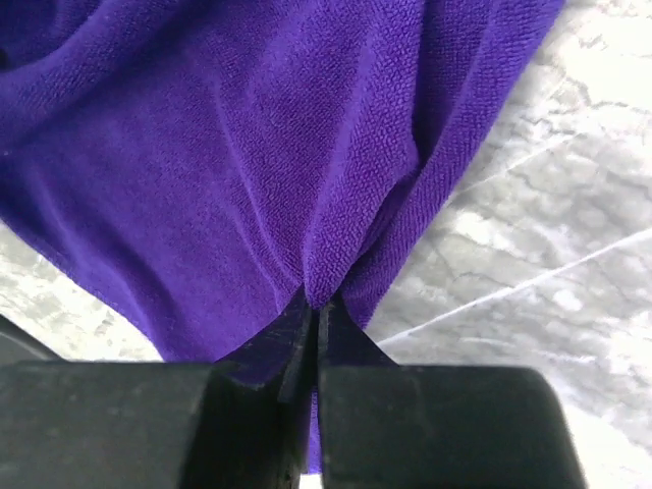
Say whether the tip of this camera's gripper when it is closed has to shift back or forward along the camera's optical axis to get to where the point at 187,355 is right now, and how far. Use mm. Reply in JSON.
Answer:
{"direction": "forward", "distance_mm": 44}

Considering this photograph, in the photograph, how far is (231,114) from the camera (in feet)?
0.460

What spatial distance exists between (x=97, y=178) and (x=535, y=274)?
179mm

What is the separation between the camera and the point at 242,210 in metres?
0.154

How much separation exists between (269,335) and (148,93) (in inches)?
4.30

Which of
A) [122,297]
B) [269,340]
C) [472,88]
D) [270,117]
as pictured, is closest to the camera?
[269,340]

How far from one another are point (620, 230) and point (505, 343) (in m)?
0.056

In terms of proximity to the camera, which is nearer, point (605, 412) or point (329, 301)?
point (329, 301)

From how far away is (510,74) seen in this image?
0.110 metres

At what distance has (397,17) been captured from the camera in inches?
4.35

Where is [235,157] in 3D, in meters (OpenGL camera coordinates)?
(-0.036, 0.031, -0.145)

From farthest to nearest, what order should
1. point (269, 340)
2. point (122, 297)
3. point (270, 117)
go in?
point (122, 297)
point (270, 117)
point (269, 340)

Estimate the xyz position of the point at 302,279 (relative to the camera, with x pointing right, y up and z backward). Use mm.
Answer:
(-12, -14, -151)

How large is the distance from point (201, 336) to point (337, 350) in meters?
0.126

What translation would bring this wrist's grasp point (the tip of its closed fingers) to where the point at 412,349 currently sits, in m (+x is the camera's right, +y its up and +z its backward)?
(0.037, -0.026, -0.015)

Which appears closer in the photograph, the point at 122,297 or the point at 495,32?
the point at 495,32

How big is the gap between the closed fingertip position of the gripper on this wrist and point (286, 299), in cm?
1.7

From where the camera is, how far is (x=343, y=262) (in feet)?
0.422

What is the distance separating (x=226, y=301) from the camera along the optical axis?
177 mm

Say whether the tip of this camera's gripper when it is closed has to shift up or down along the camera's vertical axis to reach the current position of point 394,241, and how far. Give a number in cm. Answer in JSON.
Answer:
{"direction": "up", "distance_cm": 1.9}

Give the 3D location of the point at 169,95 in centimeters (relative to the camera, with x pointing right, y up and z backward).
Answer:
(-6.1, 5.4, -14.7)

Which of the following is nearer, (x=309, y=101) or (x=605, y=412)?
(x=309, y=101)

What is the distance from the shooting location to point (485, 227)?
0.136 metres

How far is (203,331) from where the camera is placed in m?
0.188

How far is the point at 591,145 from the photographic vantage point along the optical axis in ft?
0.385

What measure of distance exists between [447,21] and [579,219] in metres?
0.073

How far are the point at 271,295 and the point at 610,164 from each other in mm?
128
